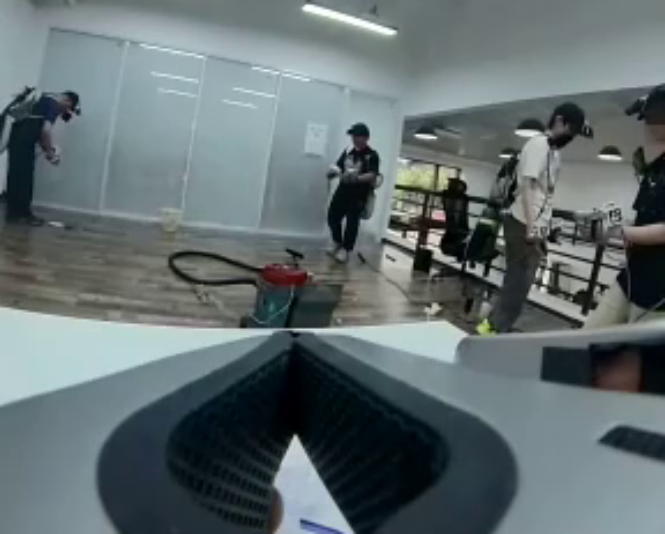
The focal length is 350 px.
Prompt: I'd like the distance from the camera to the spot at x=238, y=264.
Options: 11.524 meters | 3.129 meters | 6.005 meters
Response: 3.129 meters

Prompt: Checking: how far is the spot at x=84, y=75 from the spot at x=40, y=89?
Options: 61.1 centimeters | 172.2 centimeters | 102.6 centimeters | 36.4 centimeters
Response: 61.1 centimeters

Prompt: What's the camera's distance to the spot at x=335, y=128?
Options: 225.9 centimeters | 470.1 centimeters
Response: 470.1 centimeters

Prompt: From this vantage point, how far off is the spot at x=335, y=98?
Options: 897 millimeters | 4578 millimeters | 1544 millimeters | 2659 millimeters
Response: 4578 millimeters

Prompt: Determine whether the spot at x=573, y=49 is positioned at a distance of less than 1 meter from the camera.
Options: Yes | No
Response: No

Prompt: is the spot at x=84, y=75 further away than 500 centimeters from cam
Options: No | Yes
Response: No

